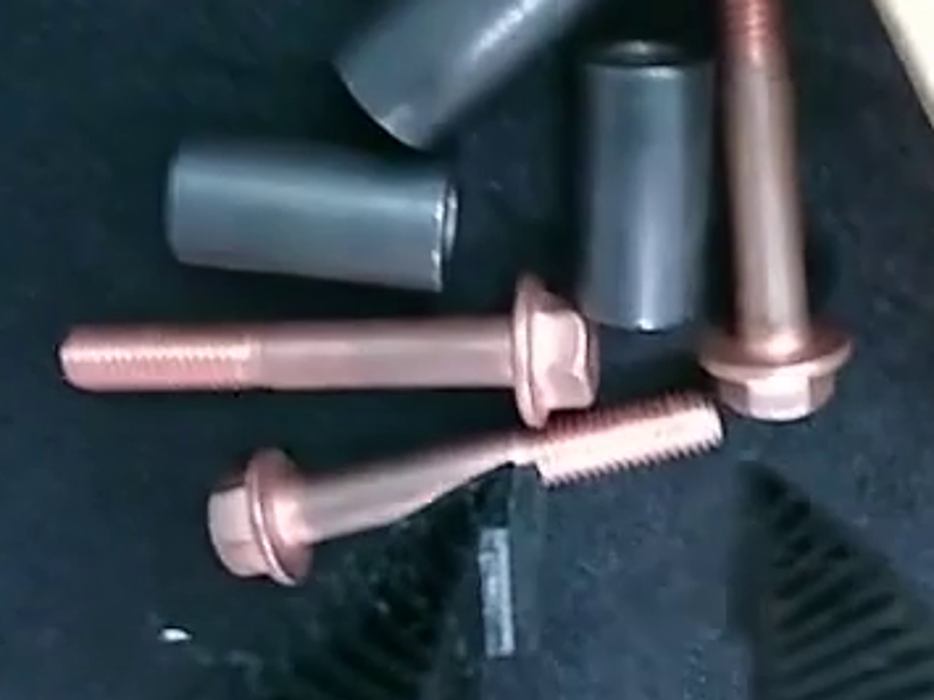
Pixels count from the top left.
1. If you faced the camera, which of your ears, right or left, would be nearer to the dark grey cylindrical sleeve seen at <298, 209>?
right
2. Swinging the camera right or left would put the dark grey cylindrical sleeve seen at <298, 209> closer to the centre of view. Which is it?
left
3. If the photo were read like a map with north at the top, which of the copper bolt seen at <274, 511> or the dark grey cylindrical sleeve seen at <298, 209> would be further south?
the copper bolt
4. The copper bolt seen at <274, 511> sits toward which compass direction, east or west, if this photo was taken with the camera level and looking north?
west
